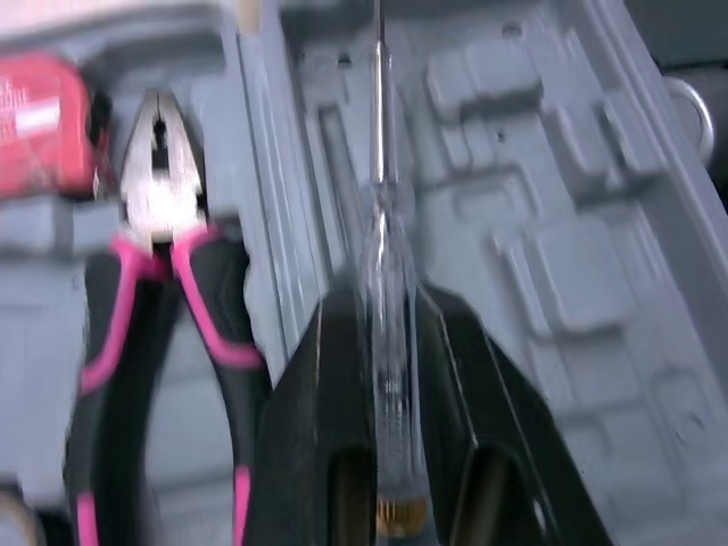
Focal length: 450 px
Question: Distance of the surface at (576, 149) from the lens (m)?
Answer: 0.141

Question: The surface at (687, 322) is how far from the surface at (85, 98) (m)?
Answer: 0.204

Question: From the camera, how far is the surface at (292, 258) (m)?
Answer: 0.133

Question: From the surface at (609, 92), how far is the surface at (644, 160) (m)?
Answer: 0.027

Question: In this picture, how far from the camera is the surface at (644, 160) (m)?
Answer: 0.139

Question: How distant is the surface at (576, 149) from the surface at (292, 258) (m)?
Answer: 0.096

